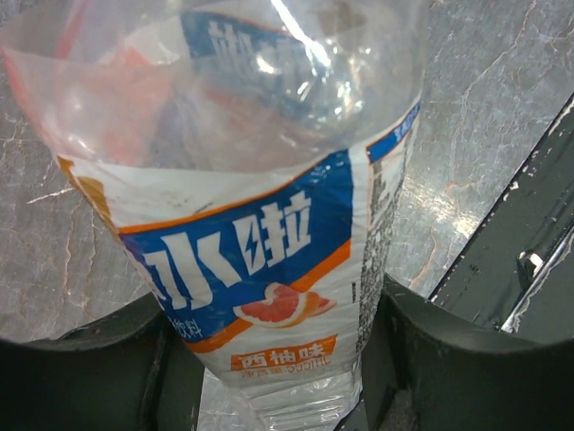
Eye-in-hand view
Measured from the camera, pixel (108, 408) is 6 cm away.
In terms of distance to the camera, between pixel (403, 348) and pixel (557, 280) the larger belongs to pixel (557, 280).
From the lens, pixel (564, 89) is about 31 cm away.
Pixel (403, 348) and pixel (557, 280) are 30 cm apart.
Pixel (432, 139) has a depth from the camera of 31 cm.
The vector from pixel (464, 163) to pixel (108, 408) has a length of 32 cm.
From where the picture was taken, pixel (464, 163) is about 31 cm away.
